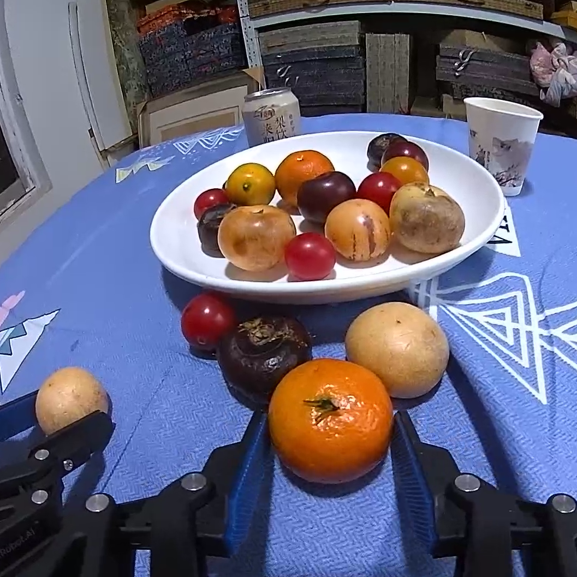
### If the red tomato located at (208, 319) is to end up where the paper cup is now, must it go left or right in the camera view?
right

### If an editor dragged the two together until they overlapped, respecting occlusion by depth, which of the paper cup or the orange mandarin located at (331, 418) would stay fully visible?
the orange mandarin

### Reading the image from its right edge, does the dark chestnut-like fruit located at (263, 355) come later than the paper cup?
yes

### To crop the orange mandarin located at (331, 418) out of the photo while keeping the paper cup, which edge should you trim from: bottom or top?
bottom

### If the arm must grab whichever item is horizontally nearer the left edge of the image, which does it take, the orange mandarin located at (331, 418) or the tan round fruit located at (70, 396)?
the tan round fruit

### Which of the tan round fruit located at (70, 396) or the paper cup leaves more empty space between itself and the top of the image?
the tan round fruit

